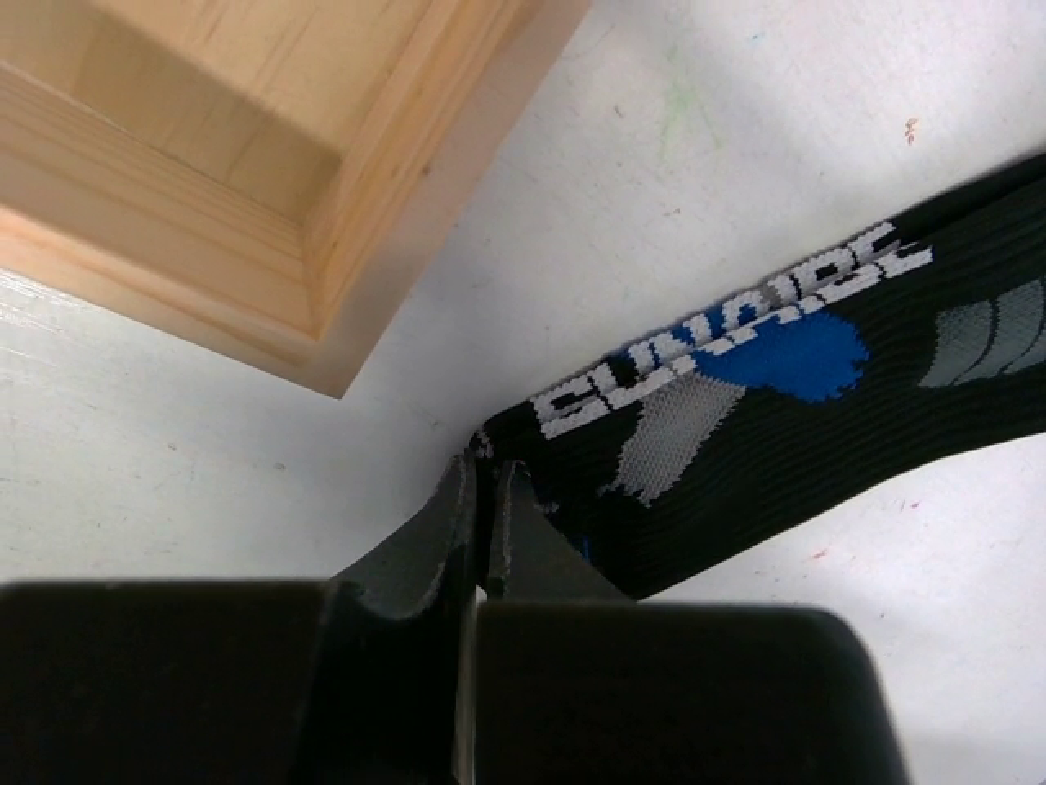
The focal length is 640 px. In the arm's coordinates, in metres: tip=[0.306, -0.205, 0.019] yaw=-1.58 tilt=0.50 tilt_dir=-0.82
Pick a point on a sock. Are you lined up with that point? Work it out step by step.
Sock: pixel (885, 358)
Spot straight below the gripper: (484, 452)
Error right in the picture ≈ 0.108 m
Error up in the picture ≈ 0.013 m
Picture right, in the arm's axes = (cos(yaw), sin(yaw)) = (cos(-1.58), sin(-1.58)) = (-0.009, -1.000)
Picture up, in the arm's axes = (-sin(yaw), cos(yaw)) = (1.000, -0.009)
Move = error right × picture right + error up × picture up = 0.108 × (-0.009, -1.000) + 0.013 × (1.000, -0.009) = (0.012, -0.108) m
New position = tip + move = (0.306, -0.205) + (0.012, -0.108) = (0.318, -0.313) m
Distance to move = √(0.012² + (-0.108)²) = 0.109 m
Lined up (within 0.02 m)? 0.109 ≥ 0.02, so no
